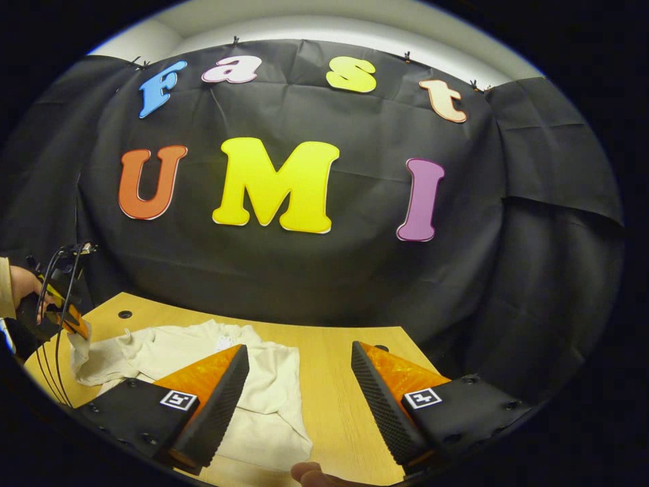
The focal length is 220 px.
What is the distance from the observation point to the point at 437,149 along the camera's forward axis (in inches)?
25.64

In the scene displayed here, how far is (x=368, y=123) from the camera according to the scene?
635 millimetres

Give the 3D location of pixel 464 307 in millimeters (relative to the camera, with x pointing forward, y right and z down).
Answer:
(746, 608, 298)

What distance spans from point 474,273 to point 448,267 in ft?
0.50

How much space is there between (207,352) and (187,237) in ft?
1.31

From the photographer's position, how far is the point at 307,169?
62.1 cm

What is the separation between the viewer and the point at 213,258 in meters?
0.61

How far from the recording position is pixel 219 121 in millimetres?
545

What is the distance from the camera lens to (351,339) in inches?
25.00

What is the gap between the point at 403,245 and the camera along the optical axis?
2.268 feet

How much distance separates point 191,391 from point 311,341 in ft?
1.95

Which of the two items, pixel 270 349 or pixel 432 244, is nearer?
pixel 270 349

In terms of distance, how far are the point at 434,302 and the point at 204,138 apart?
1.05m

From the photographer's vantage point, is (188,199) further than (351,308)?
No

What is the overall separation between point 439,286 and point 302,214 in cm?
58.7

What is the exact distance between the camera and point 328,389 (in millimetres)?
389

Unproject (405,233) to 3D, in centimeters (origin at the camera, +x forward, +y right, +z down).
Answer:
(68.2, 27.1, -4.0)

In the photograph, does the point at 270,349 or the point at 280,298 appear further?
the point at 280,298

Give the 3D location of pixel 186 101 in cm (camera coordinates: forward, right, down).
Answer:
(51.0, -48.8, -61.7)

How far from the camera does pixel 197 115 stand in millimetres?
522

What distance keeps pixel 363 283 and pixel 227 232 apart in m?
0.47
